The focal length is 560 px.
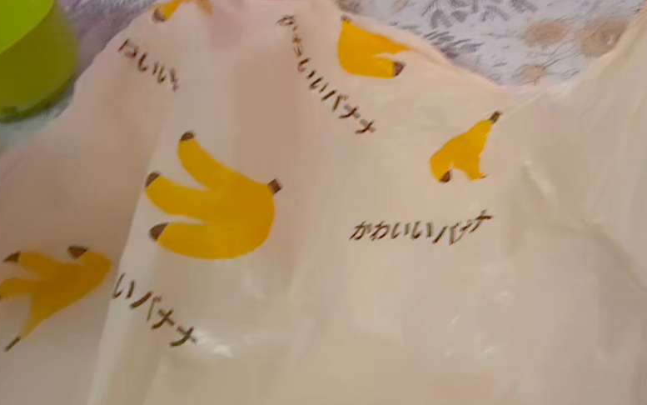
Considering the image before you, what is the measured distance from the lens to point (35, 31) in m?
0.471

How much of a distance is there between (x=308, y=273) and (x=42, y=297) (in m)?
0.140

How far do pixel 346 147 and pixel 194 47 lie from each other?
8.6 centimetres

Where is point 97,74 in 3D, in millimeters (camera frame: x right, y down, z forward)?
(-105, -58, 337)

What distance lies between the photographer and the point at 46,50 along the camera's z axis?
481mm

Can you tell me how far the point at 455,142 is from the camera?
271mm

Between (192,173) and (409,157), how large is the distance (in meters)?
0.094

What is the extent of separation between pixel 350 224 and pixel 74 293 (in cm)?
14.2

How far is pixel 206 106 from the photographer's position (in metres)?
0.284

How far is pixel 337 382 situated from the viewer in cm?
21.9

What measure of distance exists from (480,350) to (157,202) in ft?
0.471

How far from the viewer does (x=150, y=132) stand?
31.9 centimetres

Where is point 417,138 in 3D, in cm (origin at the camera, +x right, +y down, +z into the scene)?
(4.8, -3.0, 28.2)

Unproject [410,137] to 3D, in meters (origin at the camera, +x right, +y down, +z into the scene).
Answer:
(0.045, -0.030, 0.283)

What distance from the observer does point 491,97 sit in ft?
0.949

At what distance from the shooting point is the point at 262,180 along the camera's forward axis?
274mm

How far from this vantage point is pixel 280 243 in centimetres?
26.3
